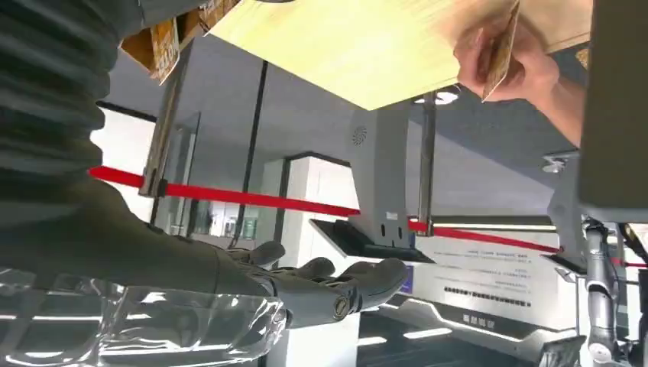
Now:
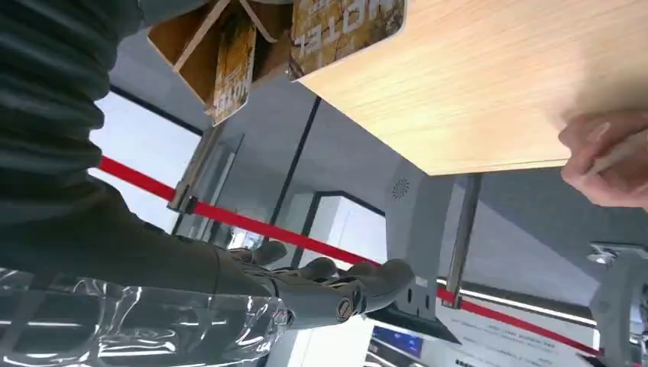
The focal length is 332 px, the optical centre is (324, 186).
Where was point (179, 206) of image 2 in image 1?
[150, 190]
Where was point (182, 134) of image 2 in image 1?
[135, 123]
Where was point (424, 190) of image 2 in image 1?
[380, 131]
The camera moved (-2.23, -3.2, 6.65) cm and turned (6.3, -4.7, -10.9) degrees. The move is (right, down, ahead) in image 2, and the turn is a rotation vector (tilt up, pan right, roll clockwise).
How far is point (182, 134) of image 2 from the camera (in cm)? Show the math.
In image 1: (135, 123)
Lens distortion: small
With the camera's turn undone = (135, 123) rotated by (-6.3, 4.7, 10.9) degrees = (183, 132)
Disparity in y = 132 - 134 = -2 px, too small to triangulate
Depth by eye ≈ 297.4 cm
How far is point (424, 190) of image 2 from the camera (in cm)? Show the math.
In image 1: (380, 131)
Lens distortion: small
With the camera's turn undone = (380, 131) rotated by (-6.3, 4.7, 10.9) degrees = (414, 181)
Disparity in x = 414 - 424 = -10 px
Pixels from centre = 414 - 324 = 90 px
Depth = (focal length · move right - pixels from centre · move ahead) / disparity = (332 · (-2.23) - 90 · 6.65) / (-10) = (-740.36 - 598.5) / (-10) = -1338.86 / (-10) = 133.9 cm
